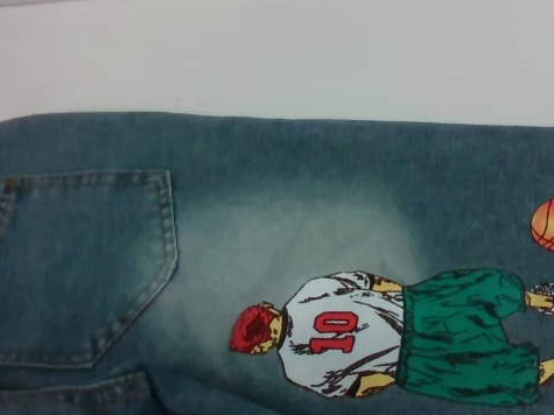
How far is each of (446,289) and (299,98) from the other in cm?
15.9

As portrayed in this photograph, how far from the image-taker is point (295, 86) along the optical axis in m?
0.423

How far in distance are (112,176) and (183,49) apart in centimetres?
11.4

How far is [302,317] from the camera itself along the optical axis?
0.329 meters

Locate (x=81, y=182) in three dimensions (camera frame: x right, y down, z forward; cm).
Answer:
(-11.3, -1.4, 42.2)

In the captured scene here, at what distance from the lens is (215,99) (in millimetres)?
443

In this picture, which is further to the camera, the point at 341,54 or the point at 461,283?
the point at 341,54

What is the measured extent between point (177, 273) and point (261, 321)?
5.8 centimetres

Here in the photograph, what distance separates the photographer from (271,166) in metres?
0.385

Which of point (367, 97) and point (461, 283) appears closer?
point (461, 283)

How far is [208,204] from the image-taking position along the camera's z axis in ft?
1.265

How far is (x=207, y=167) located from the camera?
399mm

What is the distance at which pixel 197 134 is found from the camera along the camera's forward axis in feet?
1.360

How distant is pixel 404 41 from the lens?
1.350 ft

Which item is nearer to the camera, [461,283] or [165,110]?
[461,283]

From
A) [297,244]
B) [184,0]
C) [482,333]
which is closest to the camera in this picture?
[482,333]

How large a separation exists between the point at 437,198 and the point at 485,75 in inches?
3.25

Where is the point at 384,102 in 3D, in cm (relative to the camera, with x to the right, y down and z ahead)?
(5.9, -5.8, 39.0)

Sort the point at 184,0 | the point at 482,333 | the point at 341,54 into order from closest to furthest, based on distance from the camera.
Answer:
1. the point at 482,333
2. the point at 341,54
3. the point at 184,0

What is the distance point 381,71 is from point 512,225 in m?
0.132

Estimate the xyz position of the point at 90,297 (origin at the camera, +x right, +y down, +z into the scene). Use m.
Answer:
(-0.098, 0.048, 0.379)

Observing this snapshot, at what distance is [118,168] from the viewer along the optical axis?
0.418m

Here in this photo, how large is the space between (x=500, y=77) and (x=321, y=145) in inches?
3.97
